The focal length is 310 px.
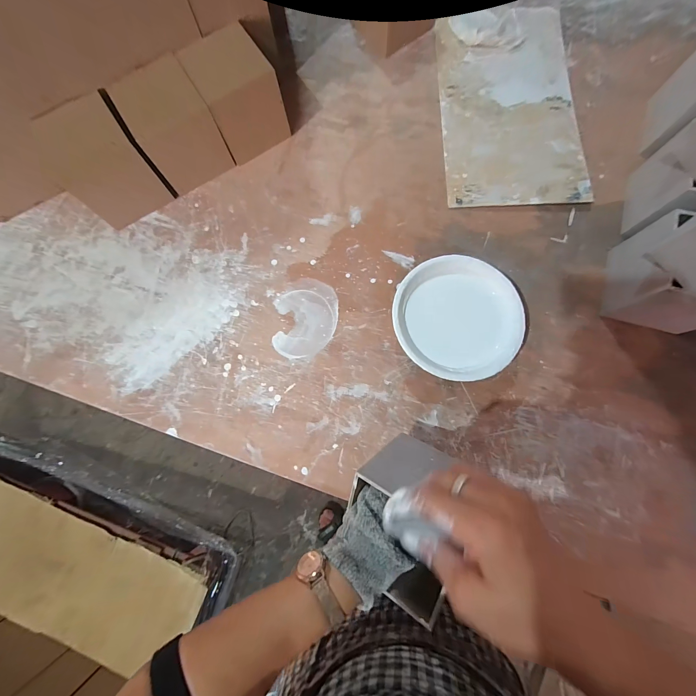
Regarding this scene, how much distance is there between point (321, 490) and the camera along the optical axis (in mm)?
432

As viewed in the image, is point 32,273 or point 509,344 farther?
point 32,273

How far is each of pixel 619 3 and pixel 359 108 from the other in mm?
539

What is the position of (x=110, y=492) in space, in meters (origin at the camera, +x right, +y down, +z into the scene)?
(-0.861, 0.524, 1.119)

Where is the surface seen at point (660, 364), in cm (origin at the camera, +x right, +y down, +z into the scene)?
(46.0, 2.5, 45.4)

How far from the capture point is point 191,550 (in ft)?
3.289

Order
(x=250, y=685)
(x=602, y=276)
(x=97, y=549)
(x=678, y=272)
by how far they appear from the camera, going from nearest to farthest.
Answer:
(x=250, y=685), (x=678, y=272), (x=602, y=276), (x=97, y=549)

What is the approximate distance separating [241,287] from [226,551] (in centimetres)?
96.0

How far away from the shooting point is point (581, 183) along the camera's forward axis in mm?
509

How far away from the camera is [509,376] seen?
453 millimetres

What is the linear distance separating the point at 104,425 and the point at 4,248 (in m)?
0.836

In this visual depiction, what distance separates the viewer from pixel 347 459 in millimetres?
436

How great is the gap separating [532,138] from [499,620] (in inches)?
25.85

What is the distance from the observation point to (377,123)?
20.97 inches

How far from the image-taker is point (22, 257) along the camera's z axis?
19.65 inches

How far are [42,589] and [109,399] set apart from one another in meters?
1.037

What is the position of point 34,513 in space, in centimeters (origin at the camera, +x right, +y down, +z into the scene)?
(-100.0, 52.8, 98.6)

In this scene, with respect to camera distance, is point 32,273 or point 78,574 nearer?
point 32,273

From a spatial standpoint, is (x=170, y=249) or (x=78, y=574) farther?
(x=78, y=574)

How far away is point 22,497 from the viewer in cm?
100.4

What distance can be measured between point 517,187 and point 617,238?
0.177 meters

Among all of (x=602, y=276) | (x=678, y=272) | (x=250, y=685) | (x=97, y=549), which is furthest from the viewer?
(x=97, y=549)

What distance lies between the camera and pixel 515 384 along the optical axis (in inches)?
17.67
